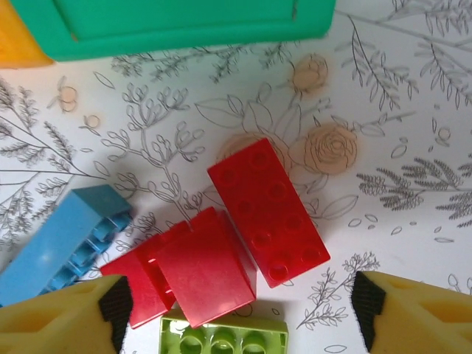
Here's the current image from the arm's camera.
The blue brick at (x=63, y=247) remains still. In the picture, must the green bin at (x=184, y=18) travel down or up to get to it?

Down.

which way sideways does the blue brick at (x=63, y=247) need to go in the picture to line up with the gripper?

Right.

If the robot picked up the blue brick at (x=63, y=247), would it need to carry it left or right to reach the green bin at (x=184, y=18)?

Right.

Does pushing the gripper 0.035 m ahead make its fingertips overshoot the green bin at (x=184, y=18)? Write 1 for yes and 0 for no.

0

